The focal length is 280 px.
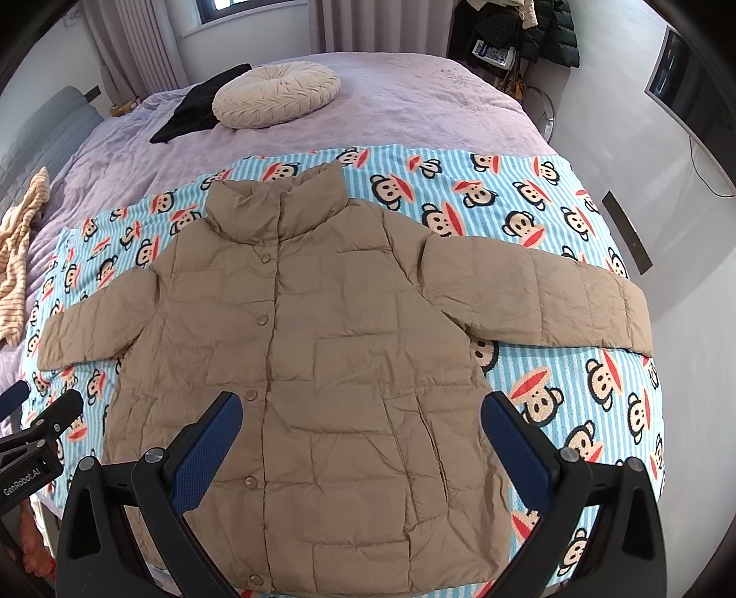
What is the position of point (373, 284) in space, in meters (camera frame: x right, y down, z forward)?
(0.017, -0.040, 0.373)

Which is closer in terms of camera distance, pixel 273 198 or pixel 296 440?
pixel 296 440

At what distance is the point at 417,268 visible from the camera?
1.262 feet

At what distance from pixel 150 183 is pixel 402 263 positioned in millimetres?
723

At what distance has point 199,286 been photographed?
0.389 meters

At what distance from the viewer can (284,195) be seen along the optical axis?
0.403m

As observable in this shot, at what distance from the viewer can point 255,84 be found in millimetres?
533

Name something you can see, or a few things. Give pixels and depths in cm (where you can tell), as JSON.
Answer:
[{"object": "blue striped monkey-print blanket", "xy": [528, 221], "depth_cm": 41.8}, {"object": "round cream cushion", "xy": [275, 94], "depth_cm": 53.0}, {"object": "tan quilted puffer jacket", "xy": [303, 349], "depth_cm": 34.0}, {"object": "black garment", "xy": [198, 107], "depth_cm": 63.7}, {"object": "lilac bed", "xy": [414, 101], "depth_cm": 63.5}, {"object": "yellow striped garment", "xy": [18, 248]}]

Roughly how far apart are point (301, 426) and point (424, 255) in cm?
27.5

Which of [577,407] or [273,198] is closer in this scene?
[577,407]

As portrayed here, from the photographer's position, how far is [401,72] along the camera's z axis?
0.746 metres

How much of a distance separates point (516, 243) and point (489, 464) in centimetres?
34.3

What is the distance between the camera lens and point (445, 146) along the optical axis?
1.742 ft

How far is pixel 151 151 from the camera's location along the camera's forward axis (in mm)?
636

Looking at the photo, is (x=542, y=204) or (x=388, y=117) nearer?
(x=542, y=204)

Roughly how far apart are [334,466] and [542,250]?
1.439 ft

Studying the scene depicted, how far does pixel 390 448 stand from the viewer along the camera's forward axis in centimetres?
27.6

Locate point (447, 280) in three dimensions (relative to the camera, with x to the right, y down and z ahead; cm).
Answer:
(11.8, -4.5, 36.7)
